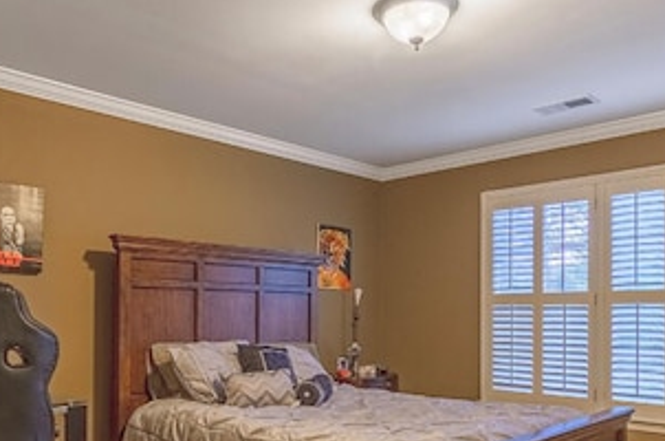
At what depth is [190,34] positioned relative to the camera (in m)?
3.30

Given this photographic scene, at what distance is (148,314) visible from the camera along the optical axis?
4.06 meters

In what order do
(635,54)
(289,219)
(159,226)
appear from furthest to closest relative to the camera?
(289,219), (159,226), (635,54)

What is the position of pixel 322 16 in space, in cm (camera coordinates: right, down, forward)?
(-5, -89, 312)

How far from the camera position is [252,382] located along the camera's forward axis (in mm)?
3652

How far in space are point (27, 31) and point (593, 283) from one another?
151 inches

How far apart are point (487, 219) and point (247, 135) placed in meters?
1.98

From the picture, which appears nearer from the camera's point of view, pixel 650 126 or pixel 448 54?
pixel 448 54

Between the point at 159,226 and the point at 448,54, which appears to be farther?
the point at 159,226

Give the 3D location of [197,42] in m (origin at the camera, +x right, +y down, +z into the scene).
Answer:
(-0.67, -0.85, 3.40)

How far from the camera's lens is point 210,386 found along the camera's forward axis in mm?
3714

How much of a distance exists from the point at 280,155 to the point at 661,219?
9.04 ft

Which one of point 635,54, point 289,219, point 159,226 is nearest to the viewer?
point 635,54

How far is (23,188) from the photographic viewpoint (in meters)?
3.74

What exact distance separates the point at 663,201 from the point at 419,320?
211 centimetres

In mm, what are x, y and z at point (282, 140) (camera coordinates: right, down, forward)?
(-384, -591, 5196)

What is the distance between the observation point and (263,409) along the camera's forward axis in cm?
346

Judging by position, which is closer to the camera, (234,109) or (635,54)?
(635,54)

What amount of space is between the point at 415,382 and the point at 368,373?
0.70 metres

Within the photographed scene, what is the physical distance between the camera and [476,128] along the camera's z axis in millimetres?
4887

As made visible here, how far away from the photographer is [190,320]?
14.0 feet

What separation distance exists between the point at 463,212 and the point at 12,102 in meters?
3.38

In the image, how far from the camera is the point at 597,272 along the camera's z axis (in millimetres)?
4679
